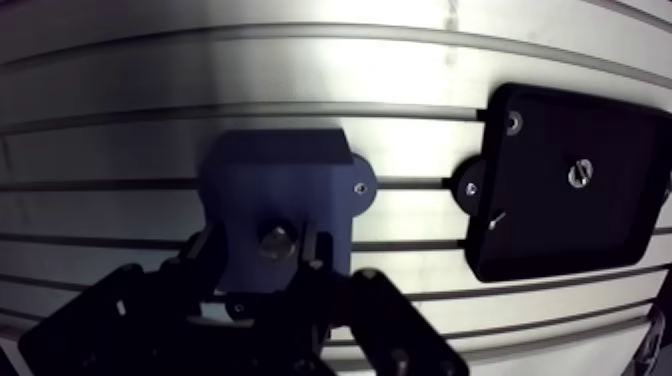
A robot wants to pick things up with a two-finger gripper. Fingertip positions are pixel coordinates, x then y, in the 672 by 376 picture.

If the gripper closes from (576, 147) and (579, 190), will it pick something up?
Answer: Yes

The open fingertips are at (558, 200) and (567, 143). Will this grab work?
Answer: No

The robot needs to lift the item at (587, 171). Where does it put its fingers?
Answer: [[563, 196], [591, 145]]

